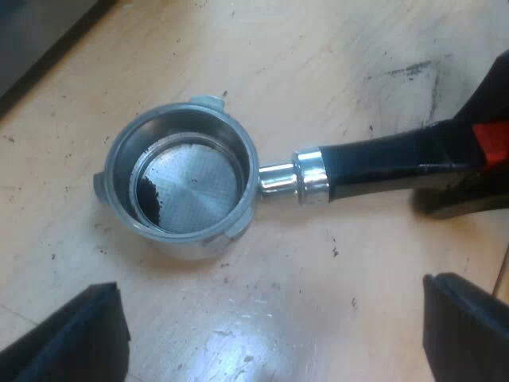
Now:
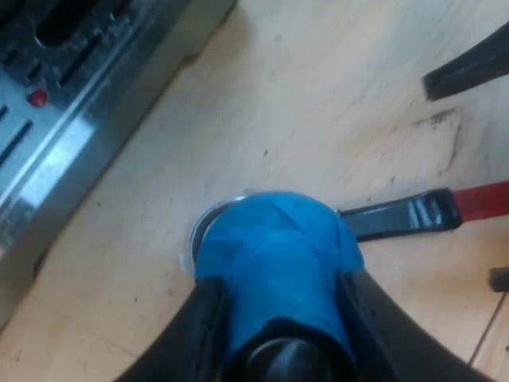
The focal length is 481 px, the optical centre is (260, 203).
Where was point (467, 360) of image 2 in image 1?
hidden
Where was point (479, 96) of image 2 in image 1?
[453, 52]
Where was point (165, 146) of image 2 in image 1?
[102, 78]
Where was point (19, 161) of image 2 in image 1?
out of view
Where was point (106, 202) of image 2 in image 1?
[20, 135]
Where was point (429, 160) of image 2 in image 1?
[409, 110]
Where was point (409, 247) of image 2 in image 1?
[398, 200]
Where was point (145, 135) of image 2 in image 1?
[77, 65]
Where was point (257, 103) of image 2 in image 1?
[214, 42]
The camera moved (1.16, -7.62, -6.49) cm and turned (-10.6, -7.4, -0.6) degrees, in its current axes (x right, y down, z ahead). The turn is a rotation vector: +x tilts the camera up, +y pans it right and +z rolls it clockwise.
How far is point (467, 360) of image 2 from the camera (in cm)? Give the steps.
In image 1: hidden, so can't triangulate
Depth by eye ≈ 29.7 cm
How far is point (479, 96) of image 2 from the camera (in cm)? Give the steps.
In image 1: (453, 52)
Lens distortion: small
Without the rotation = (453, 52) rotated by (10.6, 7.4, 0.6) degrees = (552, -65)
Parallax in y = -65 - 96 = -161 px
Pixels from centre = -65 - 203 = -268 px
Depth = (focal length * move down - pixels from centre * move ahead) / parallax = (481 * (-7.62) - (-268) * (-6.49)) / (-161) = (-3665.22 - 1739.32) / (-161) = -5404.54 / (-161) = 33.6 cm
